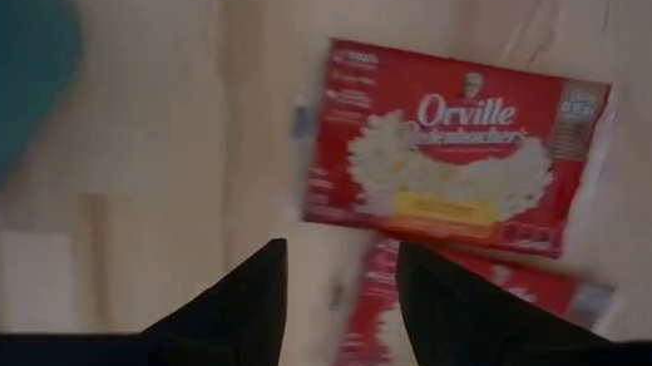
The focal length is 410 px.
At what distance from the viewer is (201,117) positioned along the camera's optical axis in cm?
22.9

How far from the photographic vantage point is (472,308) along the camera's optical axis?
69 millimetres

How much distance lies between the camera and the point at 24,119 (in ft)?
0.658

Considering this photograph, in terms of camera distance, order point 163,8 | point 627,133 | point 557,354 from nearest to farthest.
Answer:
1. point 557,354
2. point 163,8
3. point 627,133

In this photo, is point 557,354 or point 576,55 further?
point 576,55

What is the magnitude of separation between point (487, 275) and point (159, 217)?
202mm

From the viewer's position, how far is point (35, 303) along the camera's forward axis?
239 millimetres

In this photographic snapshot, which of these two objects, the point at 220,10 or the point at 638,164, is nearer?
the point at 220,10

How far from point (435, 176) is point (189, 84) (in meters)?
0.153

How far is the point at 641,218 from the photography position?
0.879ft

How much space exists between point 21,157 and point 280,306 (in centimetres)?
21.5

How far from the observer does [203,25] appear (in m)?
0.220

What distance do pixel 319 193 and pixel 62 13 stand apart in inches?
6.48

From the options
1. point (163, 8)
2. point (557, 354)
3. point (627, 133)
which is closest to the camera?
point (557, 354)

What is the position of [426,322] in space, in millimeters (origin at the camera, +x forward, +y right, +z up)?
(86, 21, -29)

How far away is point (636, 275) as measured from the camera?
0.276 metres

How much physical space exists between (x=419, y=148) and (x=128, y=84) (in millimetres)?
170

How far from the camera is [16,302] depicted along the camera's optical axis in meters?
0.238

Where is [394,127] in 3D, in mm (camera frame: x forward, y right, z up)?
(239, 40, 32)

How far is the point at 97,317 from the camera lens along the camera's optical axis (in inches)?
9.65

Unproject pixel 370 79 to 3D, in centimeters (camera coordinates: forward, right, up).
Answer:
(23.2, 2.5, 5.9)

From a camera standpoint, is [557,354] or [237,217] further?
[237,217]

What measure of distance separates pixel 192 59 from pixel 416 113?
131 millimetres
